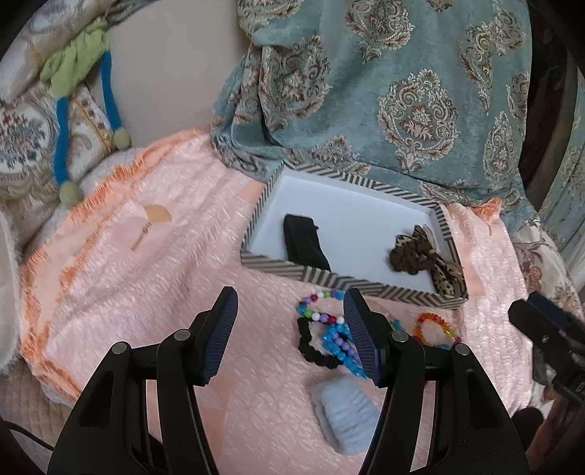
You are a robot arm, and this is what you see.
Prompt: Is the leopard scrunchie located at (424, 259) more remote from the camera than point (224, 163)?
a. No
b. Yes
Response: a.

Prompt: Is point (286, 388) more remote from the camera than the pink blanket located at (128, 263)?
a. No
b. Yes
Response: a.

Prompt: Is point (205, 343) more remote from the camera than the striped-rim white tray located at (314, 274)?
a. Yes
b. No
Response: b.

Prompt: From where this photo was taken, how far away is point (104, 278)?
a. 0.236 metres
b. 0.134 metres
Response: a.

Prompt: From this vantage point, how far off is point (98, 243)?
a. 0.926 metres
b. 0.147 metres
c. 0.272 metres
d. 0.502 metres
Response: c.

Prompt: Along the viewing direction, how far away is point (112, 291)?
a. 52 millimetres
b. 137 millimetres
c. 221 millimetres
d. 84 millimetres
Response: c.

